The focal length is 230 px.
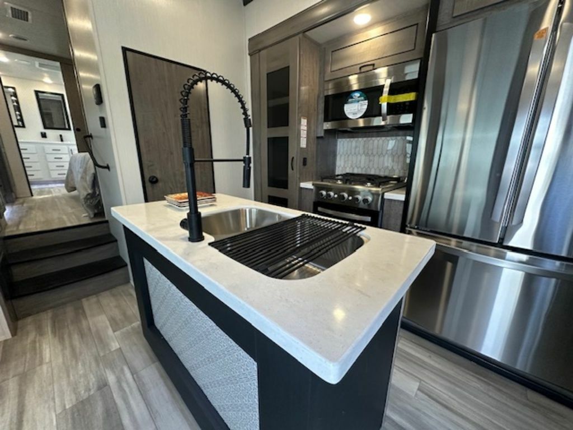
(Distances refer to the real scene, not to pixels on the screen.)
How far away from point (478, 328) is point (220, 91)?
9.75ft

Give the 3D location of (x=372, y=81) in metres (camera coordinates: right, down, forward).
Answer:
(0.71, -1.10, 1.93)

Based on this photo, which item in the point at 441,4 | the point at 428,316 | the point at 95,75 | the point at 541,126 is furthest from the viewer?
the point at 95,75

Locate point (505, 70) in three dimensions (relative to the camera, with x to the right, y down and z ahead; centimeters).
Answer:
(106, -70, 113)

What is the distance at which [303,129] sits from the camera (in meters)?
2.28

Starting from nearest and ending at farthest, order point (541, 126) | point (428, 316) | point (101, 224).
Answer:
point (541, 126) → point (428, 316) → point (101, 224)

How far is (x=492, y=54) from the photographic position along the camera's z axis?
1.16 meters

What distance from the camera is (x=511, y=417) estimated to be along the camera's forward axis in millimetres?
1186

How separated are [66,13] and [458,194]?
3.99 meters

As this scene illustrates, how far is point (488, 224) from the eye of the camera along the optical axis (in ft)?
4.18

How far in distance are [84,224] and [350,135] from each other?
3.01 metres

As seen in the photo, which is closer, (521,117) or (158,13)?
(521,117)

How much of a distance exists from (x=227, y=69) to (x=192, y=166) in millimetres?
2240

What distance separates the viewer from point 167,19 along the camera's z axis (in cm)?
206

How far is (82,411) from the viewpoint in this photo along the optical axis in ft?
3.87

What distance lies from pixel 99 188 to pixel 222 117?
1727 mm

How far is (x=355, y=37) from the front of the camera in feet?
6.73

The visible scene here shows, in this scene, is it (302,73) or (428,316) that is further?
(302,73)

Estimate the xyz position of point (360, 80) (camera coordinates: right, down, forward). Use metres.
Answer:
(0.64, -1.16, 2.02)

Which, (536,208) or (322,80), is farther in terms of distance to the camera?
(322,80)

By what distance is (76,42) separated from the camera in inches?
91.4

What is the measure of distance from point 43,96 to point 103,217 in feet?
19.7

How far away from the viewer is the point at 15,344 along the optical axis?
5.23 feet
